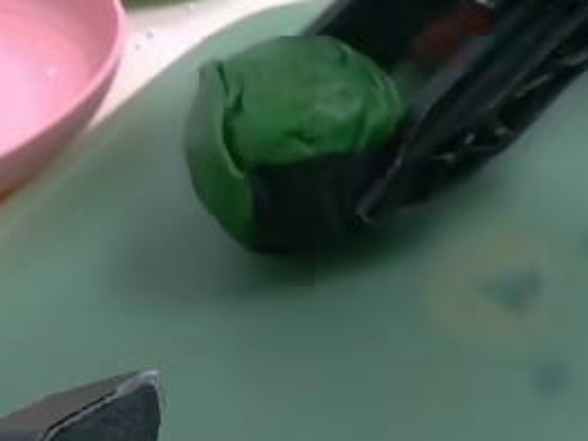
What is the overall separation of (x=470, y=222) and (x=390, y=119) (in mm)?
49

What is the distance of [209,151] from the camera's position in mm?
218

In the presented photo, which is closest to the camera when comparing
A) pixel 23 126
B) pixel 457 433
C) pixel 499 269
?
pixel 457 433

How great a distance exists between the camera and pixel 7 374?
8.65 inches

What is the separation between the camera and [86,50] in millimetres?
342

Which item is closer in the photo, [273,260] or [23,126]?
[273,260]

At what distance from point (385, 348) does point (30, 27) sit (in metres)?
0.222

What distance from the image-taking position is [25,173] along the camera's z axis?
0.927 feet

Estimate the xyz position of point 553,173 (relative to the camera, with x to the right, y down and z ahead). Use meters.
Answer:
(0.079, -0.014, 0.267)

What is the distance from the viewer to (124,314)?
233 millimetres

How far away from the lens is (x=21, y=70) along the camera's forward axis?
345 millimetres

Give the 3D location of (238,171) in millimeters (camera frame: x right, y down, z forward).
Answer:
(-13, -11, 215)

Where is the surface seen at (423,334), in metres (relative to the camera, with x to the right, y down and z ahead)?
(0.032, 0.028, 0.218)

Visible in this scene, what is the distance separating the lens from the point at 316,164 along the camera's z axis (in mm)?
214

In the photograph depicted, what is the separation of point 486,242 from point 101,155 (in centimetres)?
12.8

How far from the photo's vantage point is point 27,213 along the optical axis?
27.4cm

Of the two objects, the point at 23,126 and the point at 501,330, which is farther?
the point at 23,126

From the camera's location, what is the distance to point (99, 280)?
245mm

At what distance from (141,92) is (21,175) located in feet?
0.203

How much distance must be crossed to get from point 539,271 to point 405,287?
3.7 cm

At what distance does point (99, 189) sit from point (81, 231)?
0.021m

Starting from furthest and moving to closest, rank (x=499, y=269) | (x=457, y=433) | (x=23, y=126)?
(x=23, y=126) → (x=499, y=269) → (x=457, y=433)
